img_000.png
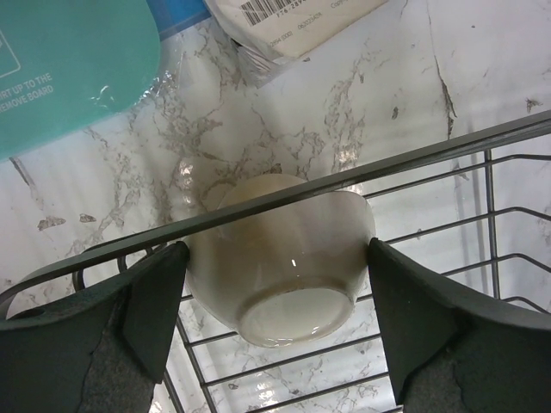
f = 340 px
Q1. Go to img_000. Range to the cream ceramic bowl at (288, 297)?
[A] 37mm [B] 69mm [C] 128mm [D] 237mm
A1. C

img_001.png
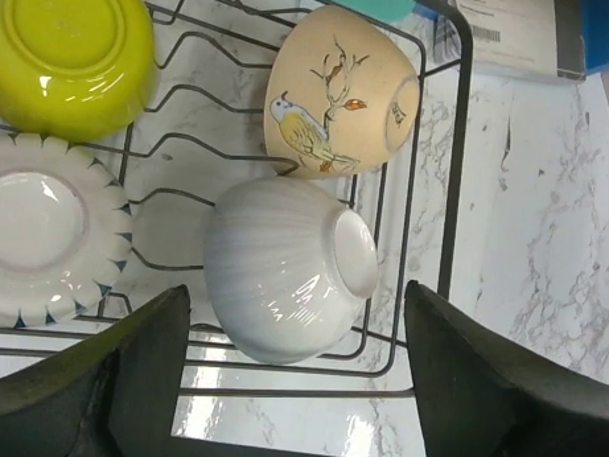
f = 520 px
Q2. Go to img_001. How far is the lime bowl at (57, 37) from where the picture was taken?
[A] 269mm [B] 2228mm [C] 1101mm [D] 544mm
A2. A

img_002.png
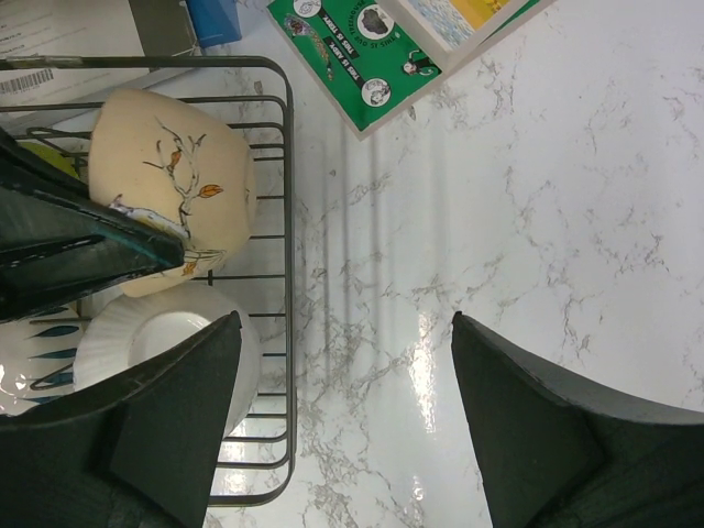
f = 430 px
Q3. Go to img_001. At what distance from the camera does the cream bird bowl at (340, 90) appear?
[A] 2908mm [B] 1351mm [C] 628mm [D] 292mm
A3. D

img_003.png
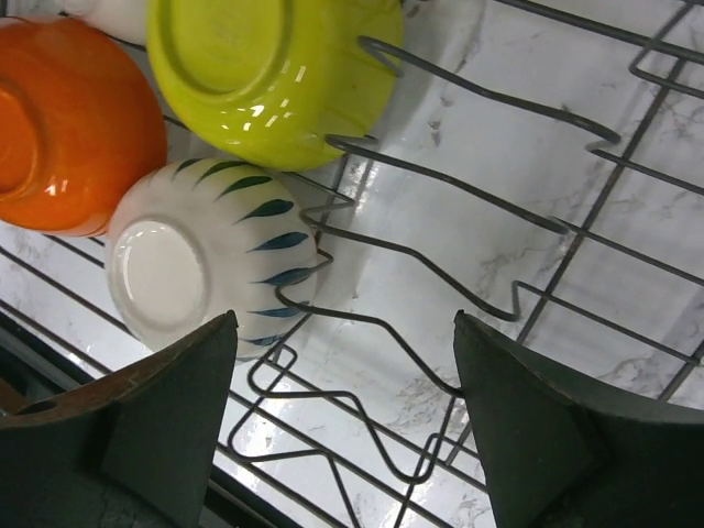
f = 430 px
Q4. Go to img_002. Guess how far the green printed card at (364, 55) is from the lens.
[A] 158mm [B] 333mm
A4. B

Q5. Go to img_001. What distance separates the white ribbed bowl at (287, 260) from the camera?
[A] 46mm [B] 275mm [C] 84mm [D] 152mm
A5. B

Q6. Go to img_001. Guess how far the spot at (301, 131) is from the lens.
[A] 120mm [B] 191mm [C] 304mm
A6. C

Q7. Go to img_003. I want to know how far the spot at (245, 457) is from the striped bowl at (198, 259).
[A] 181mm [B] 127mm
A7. A

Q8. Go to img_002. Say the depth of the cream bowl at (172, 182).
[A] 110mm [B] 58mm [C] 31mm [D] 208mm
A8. D

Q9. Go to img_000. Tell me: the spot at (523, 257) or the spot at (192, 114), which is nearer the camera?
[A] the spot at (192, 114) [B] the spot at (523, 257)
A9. A

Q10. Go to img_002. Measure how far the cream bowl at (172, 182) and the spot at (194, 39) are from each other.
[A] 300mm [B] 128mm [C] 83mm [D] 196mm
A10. D

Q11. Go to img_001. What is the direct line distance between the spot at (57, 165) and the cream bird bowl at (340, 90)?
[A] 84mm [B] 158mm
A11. B

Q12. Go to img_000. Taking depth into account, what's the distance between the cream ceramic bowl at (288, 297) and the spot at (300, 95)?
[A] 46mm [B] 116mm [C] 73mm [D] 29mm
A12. B

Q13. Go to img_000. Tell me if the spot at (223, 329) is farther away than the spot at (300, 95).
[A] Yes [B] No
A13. A

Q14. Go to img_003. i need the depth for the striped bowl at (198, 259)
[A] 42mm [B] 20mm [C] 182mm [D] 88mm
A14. C

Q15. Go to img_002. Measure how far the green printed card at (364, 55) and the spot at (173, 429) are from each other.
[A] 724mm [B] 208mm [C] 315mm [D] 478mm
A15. C

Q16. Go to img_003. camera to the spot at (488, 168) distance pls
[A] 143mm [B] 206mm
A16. B

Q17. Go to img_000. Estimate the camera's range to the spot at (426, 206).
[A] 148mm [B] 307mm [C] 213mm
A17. C

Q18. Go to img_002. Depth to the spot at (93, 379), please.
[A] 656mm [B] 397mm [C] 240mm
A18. C

